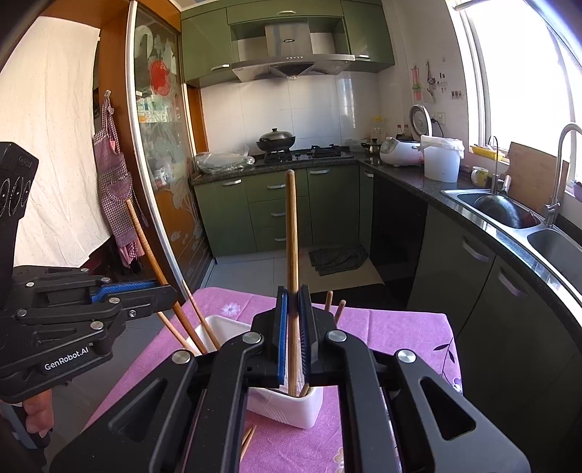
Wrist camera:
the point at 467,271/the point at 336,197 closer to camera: the point at 467,271
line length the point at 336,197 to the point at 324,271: 59cm
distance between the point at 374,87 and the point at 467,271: 203cm
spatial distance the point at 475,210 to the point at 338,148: 138cm
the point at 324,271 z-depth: 172cm
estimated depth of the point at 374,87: 174cm
